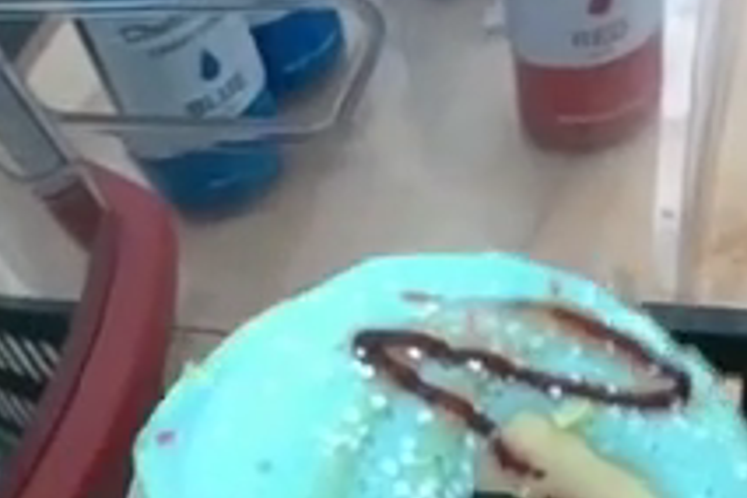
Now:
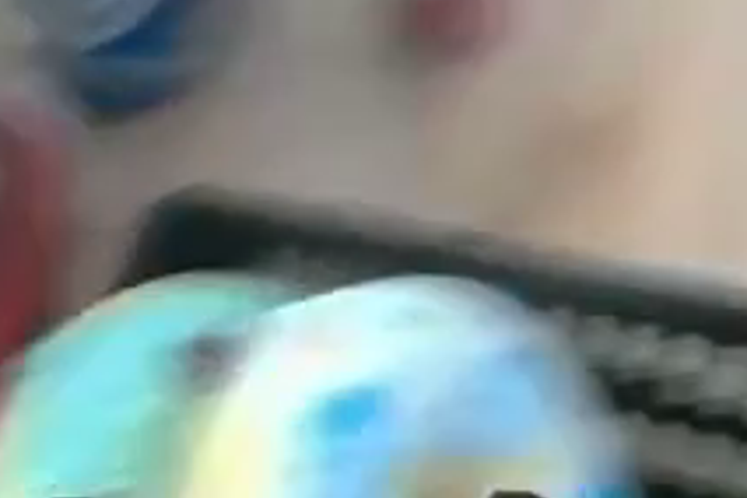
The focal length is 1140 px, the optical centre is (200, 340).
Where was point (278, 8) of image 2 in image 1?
[385, 100]
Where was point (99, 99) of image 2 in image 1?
[195, 193]
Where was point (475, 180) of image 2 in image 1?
[620, 274]
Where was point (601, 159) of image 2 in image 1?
out of view
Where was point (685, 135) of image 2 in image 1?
out of view
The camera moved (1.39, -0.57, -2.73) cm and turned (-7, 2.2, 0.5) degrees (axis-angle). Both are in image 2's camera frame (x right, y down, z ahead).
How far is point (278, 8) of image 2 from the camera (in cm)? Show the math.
Same point in image 1: (385, 100)
Lens distortion: small
Without the rotation = (385, 100) rotated by (7, -2.2, -0.5) degrees = (343, -50)
Shift in x = 343 − 278 = 65 px
Pixels from centre = 343 − 200 = 143 px
Depth = (focal length × move right − pixels from centre × move ahead) ÷ shift = (1140 × 1.39 − 143 × (-2.73)) ÷ 65 = (1584.6 − (-390.39)) ÷ 65 = 1974.99 ÷ 65 = 30.4 cm
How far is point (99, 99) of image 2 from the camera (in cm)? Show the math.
Same point in image 1: (195, 193)
Lens distortion: small
Without the rotation = (195, 193) rotated by (7, -2.2, -0.5) degrees = (149, 48)
Shift in y = 48 − 99 = -51 px
Pixels from centre = 48 − 340 = -292 px
Depth = (focal length × move down − pixels from centre × move ahead) ÷ shift = (1140 × (-0.57) − (-292) × (-2.73)) ÷ (-51) = (-649.8 − 797.16) ÷ (-51) = -1446.96 ÷ (-51) = 28.4 cm
